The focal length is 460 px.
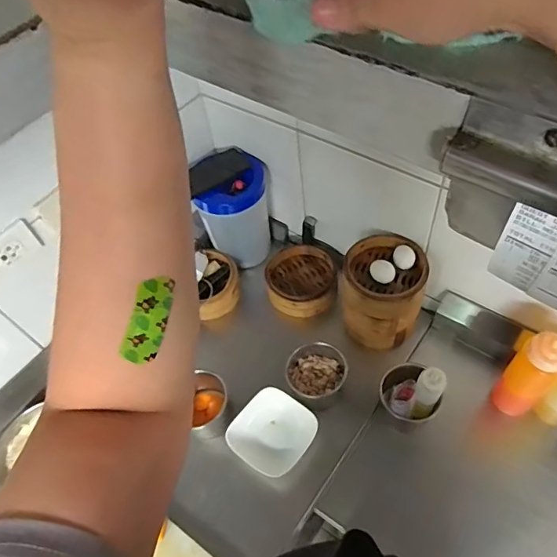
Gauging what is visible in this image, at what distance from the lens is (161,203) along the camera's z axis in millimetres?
217

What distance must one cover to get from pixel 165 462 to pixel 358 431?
2.326 feet

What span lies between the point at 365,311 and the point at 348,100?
2.132 ft

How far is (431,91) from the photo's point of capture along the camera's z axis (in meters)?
0.244

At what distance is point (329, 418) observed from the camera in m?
0.928

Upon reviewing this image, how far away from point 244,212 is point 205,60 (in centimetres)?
71.9

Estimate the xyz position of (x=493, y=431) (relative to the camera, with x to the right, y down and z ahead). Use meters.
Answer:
(0.489, 0.346, 0.987)

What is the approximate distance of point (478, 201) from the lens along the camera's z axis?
0.877 ft

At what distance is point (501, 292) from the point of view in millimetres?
922

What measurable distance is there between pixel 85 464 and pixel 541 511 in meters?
0.926

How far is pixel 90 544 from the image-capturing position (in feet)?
0.717

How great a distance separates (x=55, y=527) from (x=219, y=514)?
69.9 cm

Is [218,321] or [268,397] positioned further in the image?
[218,321]

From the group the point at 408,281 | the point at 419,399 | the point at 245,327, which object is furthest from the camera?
the point at 245,327

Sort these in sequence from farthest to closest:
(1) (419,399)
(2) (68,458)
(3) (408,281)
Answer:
(3) (408,281)
(1) (419,399)
(2) (68,458)

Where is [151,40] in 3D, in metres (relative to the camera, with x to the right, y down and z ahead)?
(-0.044, -0.083, 0.180)

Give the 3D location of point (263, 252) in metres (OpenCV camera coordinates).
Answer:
(-0.036, -0.063, 1.196)

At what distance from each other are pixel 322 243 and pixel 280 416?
0.437m

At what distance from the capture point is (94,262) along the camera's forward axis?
0.749 ft

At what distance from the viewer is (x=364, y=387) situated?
38.19 inches

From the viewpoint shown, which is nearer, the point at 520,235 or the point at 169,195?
the point at 169,195

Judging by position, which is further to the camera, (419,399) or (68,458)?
(419,399)

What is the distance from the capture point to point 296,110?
1.005 ft
